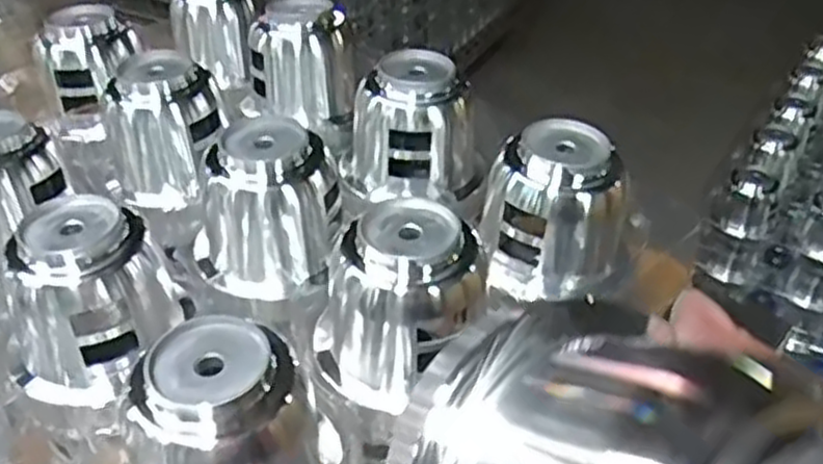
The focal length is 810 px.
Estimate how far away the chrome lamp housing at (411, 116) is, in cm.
49.1
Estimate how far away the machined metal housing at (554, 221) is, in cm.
42.8
